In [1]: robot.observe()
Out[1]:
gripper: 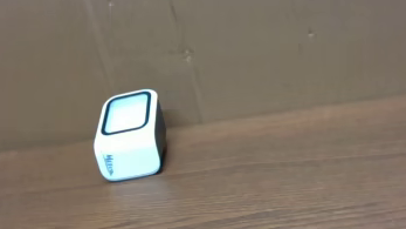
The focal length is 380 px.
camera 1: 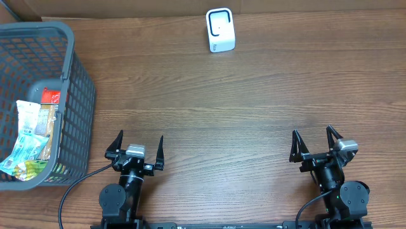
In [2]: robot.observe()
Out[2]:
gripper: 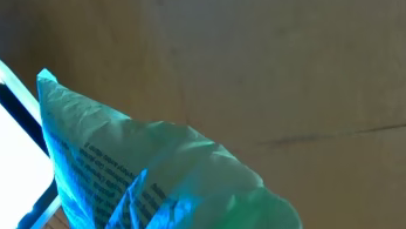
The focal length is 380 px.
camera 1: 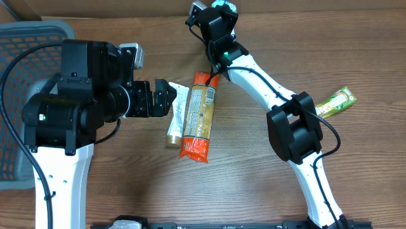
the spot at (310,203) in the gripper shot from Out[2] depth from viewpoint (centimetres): 26
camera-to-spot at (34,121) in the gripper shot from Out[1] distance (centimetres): 74
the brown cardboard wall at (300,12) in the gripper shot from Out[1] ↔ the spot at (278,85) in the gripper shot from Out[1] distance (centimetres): 11
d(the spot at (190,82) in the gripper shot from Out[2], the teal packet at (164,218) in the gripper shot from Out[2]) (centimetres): 15
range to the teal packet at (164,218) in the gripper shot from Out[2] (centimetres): 8
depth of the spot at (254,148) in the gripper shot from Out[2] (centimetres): 24
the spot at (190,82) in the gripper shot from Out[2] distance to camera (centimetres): 23
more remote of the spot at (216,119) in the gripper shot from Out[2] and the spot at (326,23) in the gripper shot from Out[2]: spot at (216,119) in the gripper shot from Out[2]
